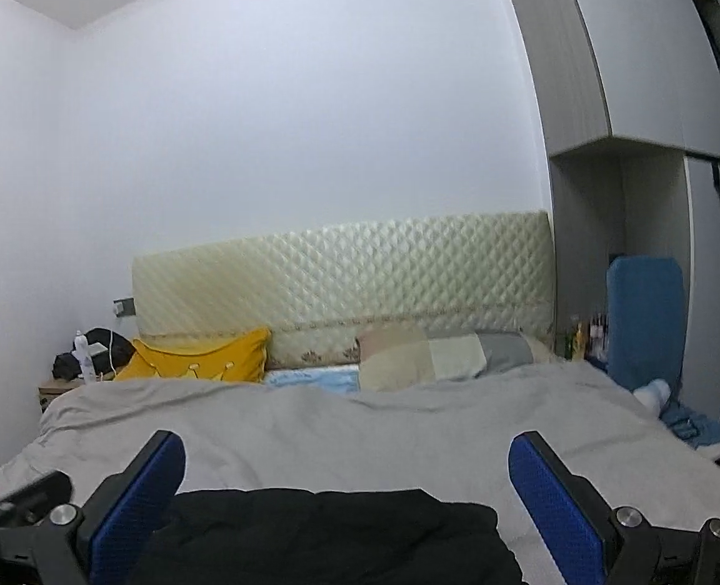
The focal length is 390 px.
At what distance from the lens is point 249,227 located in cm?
149.9

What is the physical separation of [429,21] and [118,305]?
1925 millimetres

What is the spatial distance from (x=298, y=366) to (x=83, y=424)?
83.5 cm

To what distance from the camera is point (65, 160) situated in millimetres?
1490

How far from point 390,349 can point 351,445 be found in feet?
1.570

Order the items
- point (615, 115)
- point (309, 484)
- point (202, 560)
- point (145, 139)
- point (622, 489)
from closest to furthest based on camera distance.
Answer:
1. point (202, 560)
2. point (622, 489)
3. point (309, 484)
4. point (615, 115)
5. point (145, 139)

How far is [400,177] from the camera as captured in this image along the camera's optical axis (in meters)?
1.447

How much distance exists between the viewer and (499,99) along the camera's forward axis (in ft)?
4.532

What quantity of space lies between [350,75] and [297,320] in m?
1.021

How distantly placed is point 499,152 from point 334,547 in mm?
1486

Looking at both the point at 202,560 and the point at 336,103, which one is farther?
the point at 336,103

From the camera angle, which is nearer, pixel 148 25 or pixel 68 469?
pixel 68 469

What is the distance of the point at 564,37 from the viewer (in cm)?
96.1

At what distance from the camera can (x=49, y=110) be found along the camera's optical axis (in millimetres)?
1377

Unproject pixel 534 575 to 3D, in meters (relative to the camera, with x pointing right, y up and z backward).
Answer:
(0.241, -0.372, -0.372)

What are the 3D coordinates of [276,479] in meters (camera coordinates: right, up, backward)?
(-0.168, -0.376, -0.700)

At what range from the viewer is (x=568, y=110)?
1.092m

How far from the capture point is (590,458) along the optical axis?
2.016ft

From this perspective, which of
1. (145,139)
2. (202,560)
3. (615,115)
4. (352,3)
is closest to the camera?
(202,560)

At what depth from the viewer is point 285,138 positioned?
4.754 feet

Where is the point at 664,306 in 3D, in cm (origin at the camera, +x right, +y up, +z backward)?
(98.3, -2.2, -95.4)

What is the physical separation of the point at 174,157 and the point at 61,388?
112.7cm

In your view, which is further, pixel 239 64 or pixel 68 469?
pixel 239 64
